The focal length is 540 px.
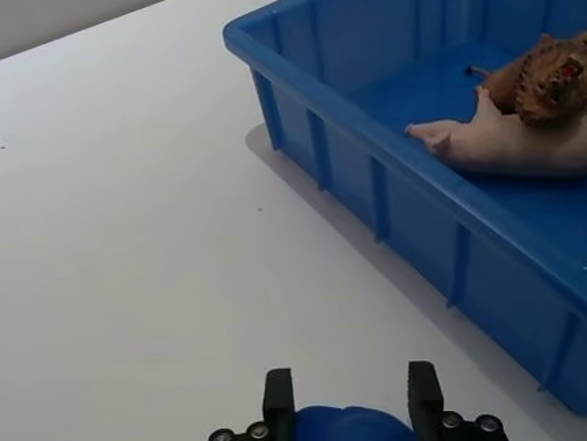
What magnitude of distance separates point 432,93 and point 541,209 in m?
0.11

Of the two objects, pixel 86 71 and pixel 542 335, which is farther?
pixel 86 71

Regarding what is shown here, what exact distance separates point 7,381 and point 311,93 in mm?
168

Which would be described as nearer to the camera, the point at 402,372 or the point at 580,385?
the point at 580,385

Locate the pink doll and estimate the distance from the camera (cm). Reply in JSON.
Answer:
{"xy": [526, 145], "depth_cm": 23.5}

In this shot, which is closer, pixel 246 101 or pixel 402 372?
pixel 402 372

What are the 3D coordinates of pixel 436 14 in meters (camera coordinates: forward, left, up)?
(0.332, -0.090, 0.130)

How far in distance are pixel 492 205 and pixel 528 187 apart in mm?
108

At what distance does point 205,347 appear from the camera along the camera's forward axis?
225 mm

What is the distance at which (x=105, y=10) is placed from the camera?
1.532 feet

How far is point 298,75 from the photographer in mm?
216

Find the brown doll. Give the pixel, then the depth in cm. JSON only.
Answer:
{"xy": [550, 77], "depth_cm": 21.3}

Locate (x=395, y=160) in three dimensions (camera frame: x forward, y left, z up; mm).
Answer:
(175, -33, 20)

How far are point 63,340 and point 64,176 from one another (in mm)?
112

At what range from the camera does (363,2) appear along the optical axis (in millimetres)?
297

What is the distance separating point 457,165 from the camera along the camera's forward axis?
25.3cm

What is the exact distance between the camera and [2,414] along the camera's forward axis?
213 mm

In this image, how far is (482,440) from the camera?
0.459 ft

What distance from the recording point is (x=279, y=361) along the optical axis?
0.712 ft
